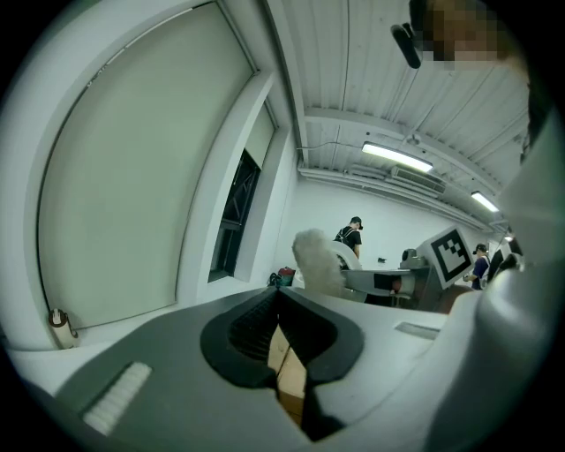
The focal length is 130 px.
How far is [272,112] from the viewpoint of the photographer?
143.5 cm

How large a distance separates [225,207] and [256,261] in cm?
79.1

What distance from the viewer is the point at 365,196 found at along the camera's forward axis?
2772 mm

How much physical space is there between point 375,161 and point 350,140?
78.5 cm

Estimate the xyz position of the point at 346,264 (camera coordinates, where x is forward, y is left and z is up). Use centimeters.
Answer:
(19.1, -10.4, -6.3)

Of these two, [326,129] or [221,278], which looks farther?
[326,129]

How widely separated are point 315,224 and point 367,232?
3.969ft

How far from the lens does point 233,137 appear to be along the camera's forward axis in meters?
0.799

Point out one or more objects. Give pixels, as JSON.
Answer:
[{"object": "duster", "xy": [316, 259]}]

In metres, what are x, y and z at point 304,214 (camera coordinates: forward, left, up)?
(2.982, -0.543, 0.208)

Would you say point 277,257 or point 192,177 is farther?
point 277,257

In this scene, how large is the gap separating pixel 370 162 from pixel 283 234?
7.762 ft

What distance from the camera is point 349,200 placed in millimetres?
2833

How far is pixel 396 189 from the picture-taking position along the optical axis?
2.180 m

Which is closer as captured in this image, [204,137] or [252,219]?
[204,137]

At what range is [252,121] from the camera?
0.870m

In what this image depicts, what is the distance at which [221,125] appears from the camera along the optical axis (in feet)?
2.713

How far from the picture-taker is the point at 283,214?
243.3 centimetres
